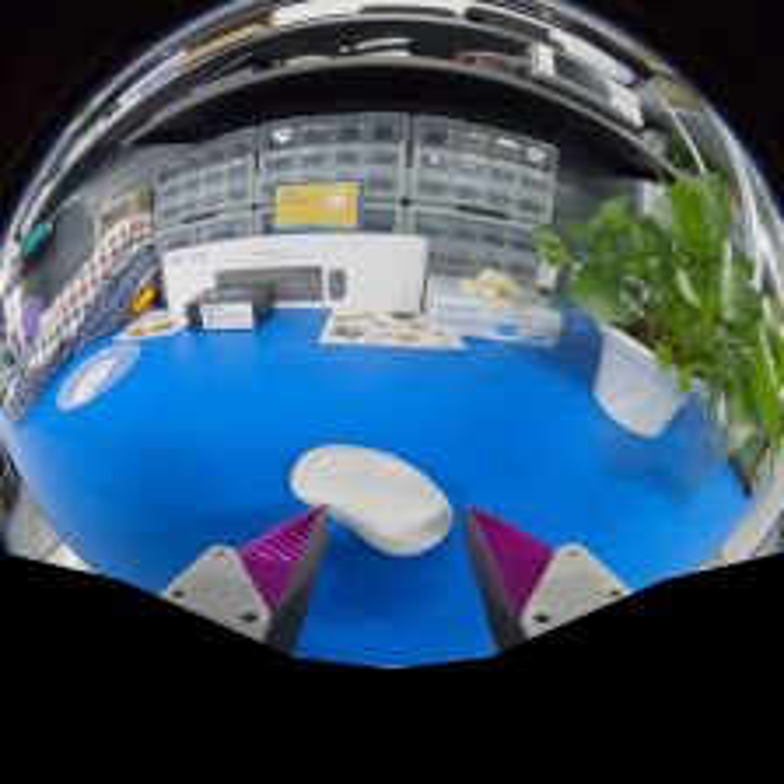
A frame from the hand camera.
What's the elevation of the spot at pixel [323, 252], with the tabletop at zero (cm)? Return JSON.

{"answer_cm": 10.7}

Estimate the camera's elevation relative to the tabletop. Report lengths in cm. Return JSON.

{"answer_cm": 19.3}

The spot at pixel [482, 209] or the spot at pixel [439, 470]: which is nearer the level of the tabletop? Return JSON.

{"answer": "spot at pixel [439, 470]"}

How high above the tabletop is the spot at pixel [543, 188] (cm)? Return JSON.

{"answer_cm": 27.9}

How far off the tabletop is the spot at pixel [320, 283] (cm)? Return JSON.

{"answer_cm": 5.2}

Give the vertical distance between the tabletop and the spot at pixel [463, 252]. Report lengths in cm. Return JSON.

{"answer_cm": 11.3}

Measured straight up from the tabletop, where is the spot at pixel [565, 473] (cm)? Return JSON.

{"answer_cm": 0.0}

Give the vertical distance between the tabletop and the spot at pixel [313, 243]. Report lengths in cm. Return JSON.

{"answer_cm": 12.3}

